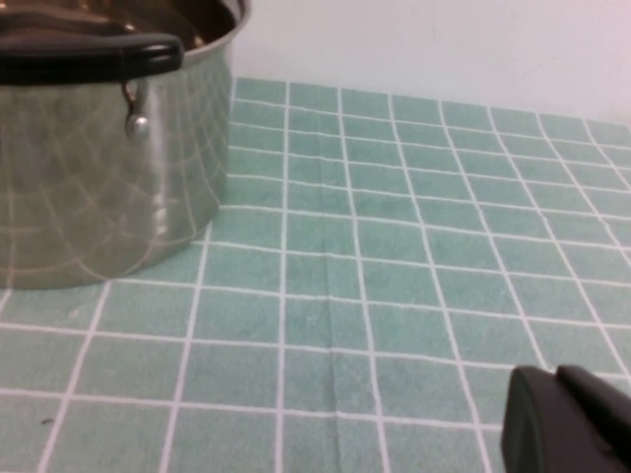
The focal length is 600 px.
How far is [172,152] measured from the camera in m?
0.30

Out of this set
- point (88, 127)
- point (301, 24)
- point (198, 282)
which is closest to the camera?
point (88, 127)

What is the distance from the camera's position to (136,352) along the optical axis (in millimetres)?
295

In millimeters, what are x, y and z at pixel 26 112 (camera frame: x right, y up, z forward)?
(-114, 54, 240)

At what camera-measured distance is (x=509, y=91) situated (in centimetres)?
58.1

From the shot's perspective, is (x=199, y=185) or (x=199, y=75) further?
(x=199, y=185)

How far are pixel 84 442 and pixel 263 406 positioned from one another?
7.9 cm

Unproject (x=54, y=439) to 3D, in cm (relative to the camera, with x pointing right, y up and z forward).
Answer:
(-10.9, -8.0, 25.4)

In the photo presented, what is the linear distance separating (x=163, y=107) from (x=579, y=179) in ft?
1.22

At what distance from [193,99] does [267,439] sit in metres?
0.17

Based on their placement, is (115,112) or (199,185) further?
(199,185)

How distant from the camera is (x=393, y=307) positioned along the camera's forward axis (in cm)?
34.8

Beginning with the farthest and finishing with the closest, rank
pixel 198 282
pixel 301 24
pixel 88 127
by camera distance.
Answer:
pixel 301 24, pixel 198 282, pixel 88 127

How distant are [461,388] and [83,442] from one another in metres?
0.18

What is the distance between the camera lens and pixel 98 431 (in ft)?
0.85

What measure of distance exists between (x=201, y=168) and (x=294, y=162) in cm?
12.9

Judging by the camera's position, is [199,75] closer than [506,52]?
Yes

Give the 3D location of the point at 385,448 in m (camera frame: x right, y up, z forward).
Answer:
(0.033, -0.091, 0.275)

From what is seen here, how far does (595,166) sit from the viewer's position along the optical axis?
0.53m

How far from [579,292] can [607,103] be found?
0.960 ft

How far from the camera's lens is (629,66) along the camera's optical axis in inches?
22.43

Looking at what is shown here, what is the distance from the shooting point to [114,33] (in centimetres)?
42.1

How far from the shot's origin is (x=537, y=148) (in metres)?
0.54
